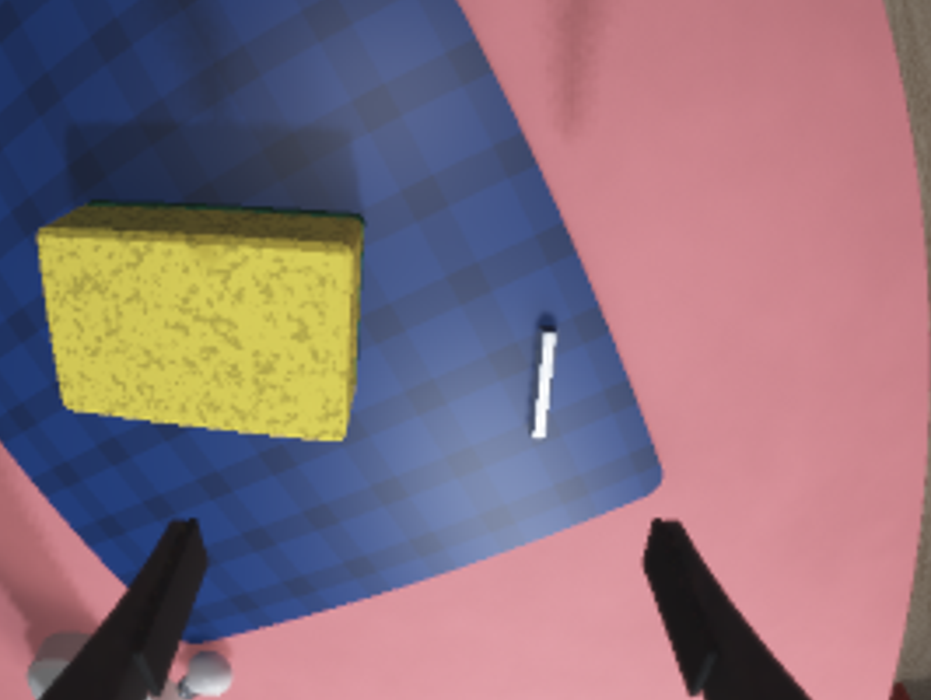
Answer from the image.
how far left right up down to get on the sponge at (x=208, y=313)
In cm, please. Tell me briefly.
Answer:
Roughly 5.7 centimeters left and 2.7 centimeters up.
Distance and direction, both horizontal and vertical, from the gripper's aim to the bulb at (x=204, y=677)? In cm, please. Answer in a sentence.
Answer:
Correction is 10.1 centimeters left and 16.2 centimeters down.
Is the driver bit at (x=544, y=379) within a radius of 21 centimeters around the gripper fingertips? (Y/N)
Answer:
Y.
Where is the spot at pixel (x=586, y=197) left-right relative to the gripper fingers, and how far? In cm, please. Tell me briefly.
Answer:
Around 4.8 centimeters right.
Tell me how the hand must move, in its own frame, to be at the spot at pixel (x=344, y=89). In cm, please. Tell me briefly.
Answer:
Looks like 2.3 centimeters left, 8.1 centimeters up and 8.9 centimeters forward.
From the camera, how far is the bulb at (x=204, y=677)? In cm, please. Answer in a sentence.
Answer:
I'd say 26.2 centimeters.
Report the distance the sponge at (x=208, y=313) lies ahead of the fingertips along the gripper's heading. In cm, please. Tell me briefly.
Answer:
Roughly 5.7 centimeters.
